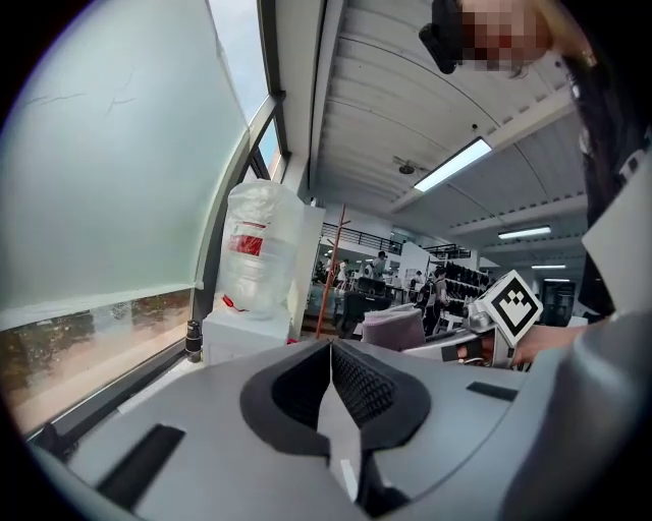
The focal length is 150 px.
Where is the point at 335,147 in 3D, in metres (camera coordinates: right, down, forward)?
(0.111, -1.742, 2.018)

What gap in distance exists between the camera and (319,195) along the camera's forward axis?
320.4 cm

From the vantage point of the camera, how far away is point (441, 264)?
324.5 cm

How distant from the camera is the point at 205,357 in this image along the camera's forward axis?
38.6 cm

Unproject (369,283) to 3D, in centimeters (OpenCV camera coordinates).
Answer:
(43.7, 23.2, 160.3)

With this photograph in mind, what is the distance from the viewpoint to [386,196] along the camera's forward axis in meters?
3.09

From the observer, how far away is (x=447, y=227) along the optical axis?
3.44 metres

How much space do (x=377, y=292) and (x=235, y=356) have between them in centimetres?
143.6

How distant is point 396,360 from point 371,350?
0.067 feet

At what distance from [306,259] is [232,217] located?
1.43 metres

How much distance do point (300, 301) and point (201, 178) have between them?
5.261ft

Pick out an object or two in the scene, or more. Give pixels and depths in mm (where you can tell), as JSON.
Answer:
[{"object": "white water dispenser", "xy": [241, 332]}, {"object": "grey cloth", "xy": [393, 328], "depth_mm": 183}]

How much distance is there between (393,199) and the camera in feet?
10.24

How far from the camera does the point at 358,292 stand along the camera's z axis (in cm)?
157.9

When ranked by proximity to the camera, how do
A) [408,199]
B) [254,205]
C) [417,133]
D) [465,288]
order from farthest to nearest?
1. [465,288]
2. [408,199]
3. [417,133]
4. [254,205]

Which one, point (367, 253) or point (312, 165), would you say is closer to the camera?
point (312, 165)

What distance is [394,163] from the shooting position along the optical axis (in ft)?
6.77

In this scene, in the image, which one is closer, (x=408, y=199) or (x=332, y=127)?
(x=332, y=127)
